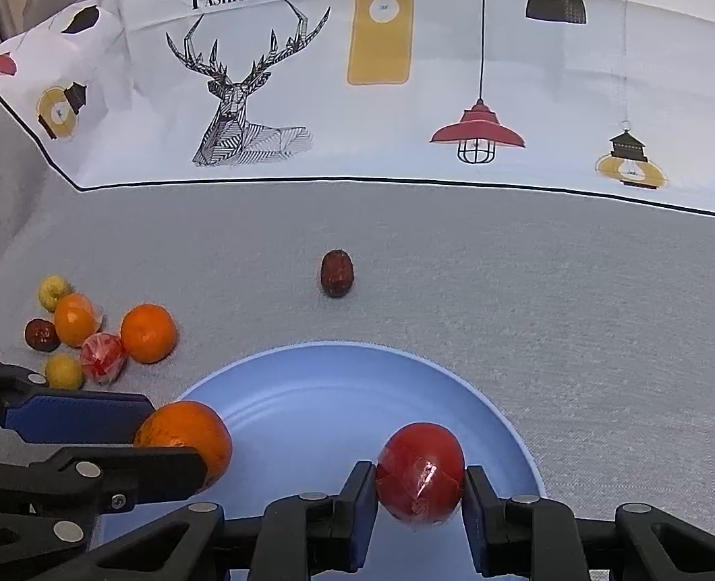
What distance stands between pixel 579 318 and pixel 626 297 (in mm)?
41

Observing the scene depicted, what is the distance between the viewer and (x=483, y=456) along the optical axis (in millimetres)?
216

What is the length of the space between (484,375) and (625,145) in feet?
0.939

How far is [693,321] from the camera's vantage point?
26.8 cm

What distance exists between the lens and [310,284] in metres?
0.334

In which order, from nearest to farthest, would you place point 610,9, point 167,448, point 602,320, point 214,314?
point 167,448 → point 602,320 → point 214,314 → point 610,9

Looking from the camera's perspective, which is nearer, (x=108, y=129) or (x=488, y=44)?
(x=488, y=44)

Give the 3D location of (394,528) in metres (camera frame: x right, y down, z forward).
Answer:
(0.015, 0.104, 0.206)

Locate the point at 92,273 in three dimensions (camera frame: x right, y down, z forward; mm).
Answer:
(-221, -20, 381)

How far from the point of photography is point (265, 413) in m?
0.257

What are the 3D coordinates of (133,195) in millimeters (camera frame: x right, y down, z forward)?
(-223, -99, 463)

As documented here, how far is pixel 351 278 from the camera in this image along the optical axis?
0.321 metres

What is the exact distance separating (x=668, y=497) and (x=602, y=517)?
0.038m

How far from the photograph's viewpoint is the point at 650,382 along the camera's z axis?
0.796 ft

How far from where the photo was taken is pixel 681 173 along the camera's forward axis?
1.238 feet

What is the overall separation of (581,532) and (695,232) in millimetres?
343

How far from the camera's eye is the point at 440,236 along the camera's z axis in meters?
0.353

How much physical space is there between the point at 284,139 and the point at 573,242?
0.943 feet

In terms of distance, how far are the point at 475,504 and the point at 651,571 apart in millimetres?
50

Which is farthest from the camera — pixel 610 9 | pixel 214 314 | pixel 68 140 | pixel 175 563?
pixel 68 140

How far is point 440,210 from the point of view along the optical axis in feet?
1.232

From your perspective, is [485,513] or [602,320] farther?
[602,320]

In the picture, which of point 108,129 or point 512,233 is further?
point 108,129
